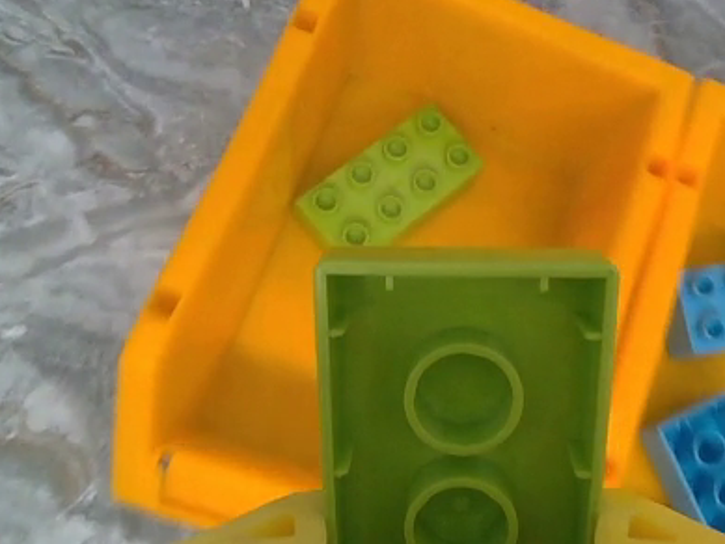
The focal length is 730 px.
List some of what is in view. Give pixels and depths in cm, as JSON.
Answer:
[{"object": "lime green lego", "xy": [466, 435], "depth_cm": 7.7}]

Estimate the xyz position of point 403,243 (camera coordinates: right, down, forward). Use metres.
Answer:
(0.016, -0.011, 0.276)

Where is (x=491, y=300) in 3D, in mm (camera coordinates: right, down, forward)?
(13, 3, 76)

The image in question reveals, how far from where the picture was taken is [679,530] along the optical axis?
7.5cm

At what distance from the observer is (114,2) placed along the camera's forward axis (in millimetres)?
294

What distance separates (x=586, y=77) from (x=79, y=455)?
0.685 feet

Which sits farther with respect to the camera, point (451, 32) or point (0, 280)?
point (0, 280)

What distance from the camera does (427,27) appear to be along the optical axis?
0.233 m

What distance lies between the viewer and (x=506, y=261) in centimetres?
7.1

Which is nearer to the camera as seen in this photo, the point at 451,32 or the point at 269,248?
the point at 451,32

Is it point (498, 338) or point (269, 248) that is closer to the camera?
point (498, 338)

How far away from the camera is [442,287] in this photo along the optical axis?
7.6 centimetres

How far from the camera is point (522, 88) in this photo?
242mm

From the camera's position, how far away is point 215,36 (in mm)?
293

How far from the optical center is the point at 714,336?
254 mm

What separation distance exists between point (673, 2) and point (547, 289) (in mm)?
292

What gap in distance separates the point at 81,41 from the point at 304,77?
0.124 meters

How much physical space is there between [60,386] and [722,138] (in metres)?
0.236
